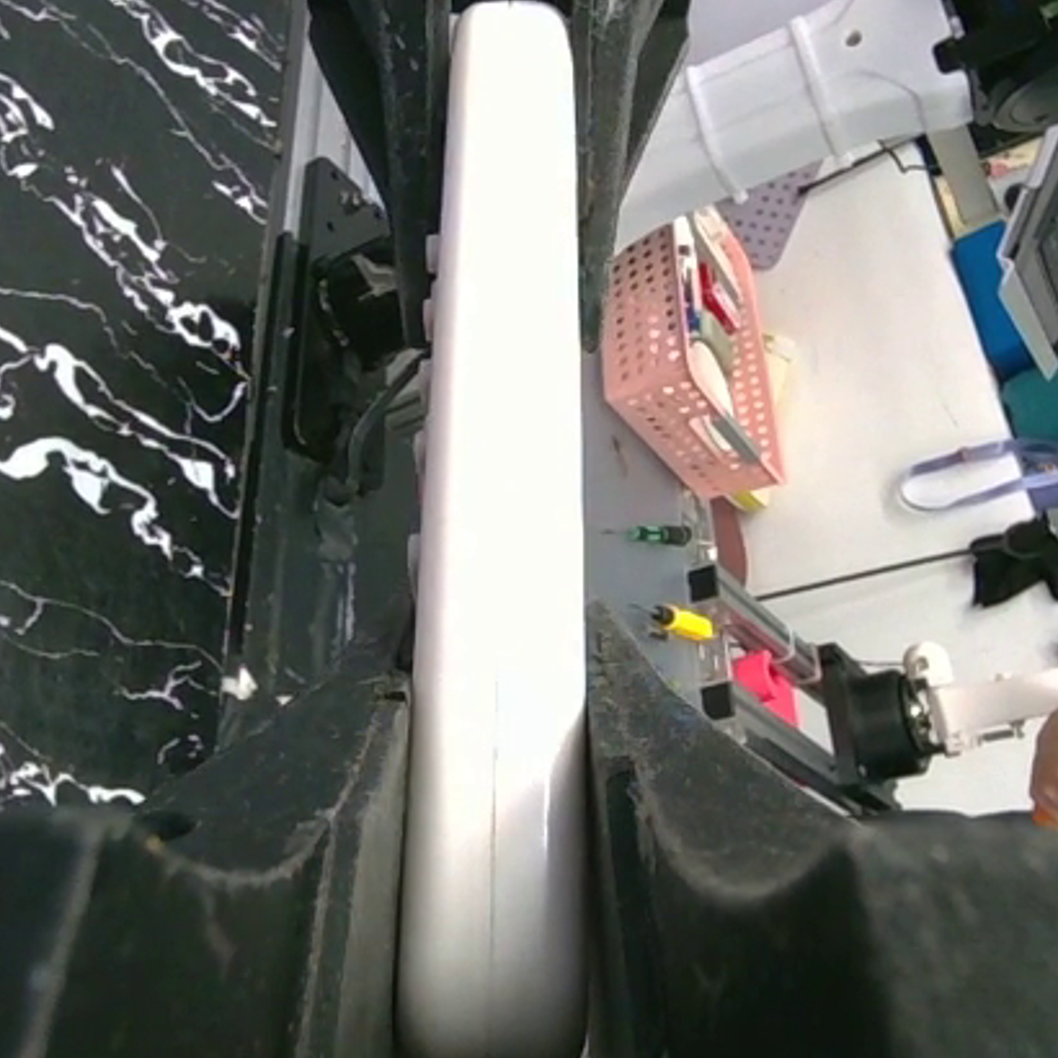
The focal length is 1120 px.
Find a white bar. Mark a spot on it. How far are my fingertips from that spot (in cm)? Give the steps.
Where the fingertips would meet: pixel (498, 608), depth ≈ 14.9 cm
White bar: pixel (494, 981), depth ≈ 9.1 cm
Forward = object depth − fingertip depth = 9.1 − 14.9 = -5.8 cm
Right of the fingertips ≈ 0.1 cm
Down from the fingertips ≈ 2.4 cm
Distance = √(forward² + right² + down²) = √((-5.8)² + 0.1² + 2.4²) = 6.3 cm
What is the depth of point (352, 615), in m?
0.551
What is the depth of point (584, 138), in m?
0.149
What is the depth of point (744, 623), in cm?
99.9
